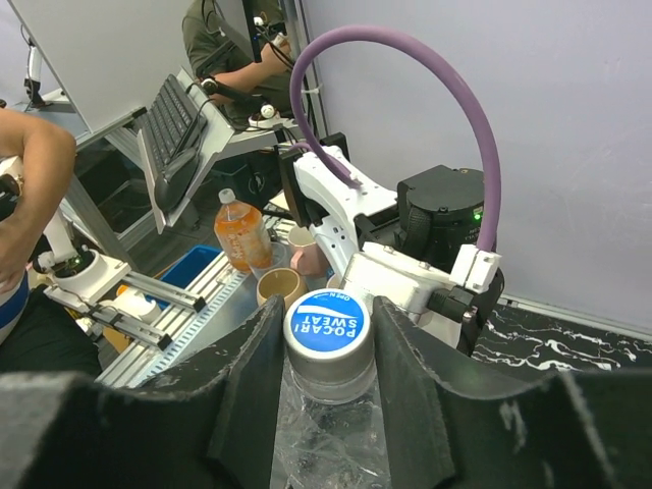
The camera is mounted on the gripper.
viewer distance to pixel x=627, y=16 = 0.455m
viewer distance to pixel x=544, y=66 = 0.526m
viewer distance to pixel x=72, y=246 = 0.921m
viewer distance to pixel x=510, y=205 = 0.679m
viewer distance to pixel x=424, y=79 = 0.615m
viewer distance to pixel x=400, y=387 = 0.084m
